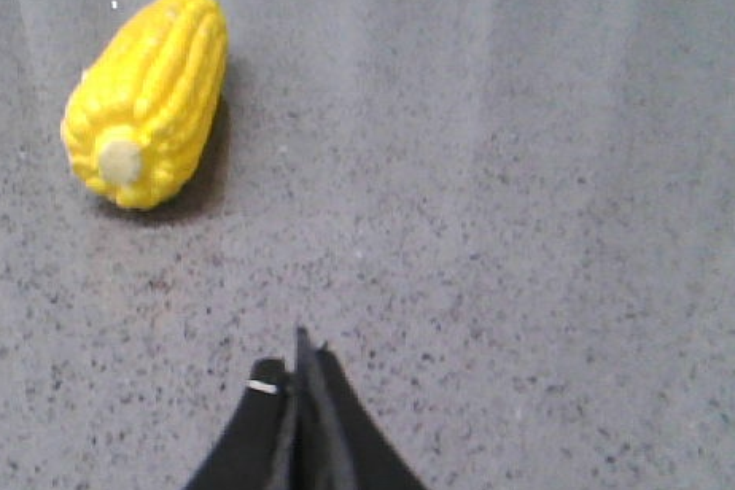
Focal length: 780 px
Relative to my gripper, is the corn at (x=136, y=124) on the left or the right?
Left.

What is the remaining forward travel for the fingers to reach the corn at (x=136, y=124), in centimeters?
Approx. 15.2 cm.

